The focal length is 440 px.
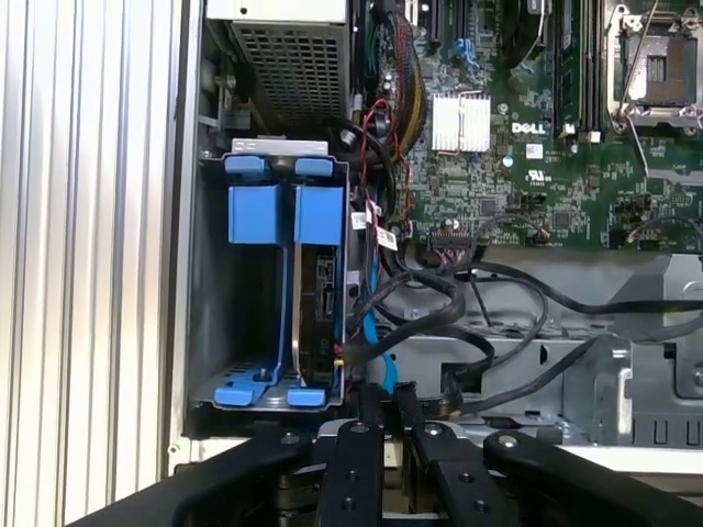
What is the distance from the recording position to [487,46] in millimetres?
342

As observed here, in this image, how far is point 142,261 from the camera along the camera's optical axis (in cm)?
34.7

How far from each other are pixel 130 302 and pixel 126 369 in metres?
0.053

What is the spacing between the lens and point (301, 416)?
196 millimetres

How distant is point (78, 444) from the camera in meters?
0.337

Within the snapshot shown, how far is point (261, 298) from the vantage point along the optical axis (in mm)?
318

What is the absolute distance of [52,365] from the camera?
340mm

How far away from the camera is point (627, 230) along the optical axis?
340 mm

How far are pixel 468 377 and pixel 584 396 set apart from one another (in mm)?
61

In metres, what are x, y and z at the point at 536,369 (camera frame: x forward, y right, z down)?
(0.256, 0.110, 0.059)

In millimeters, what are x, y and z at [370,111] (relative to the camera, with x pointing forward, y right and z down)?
(329, 15, -120)

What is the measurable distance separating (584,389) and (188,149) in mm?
232

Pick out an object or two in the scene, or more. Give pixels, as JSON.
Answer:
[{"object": "flat blue disk wire", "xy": [390, 373]}]

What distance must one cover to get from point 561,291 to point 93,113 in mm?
407

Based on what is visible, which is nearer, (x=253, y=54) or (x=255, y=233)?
(x=255, y=233)

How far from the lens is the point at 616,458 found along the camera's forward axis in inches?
7.22

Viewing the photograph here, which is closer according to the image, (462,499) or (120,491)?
(462,499)

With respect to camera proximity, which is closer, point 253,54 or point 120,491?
point 253,54
